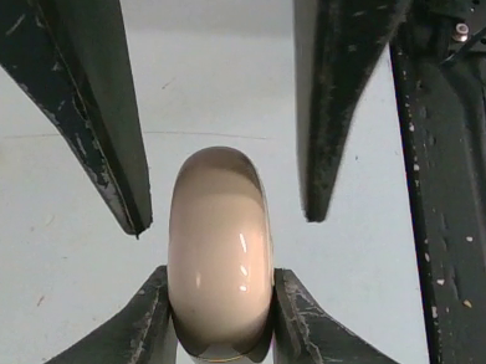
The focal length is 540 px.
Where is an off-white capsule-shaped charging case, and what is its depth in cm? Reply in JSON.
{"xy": [221, 268], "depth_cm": 11.2}
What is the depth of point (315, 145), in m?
0.11
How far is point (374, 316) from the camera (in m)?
0.34
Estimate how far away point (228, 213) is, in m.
0.12
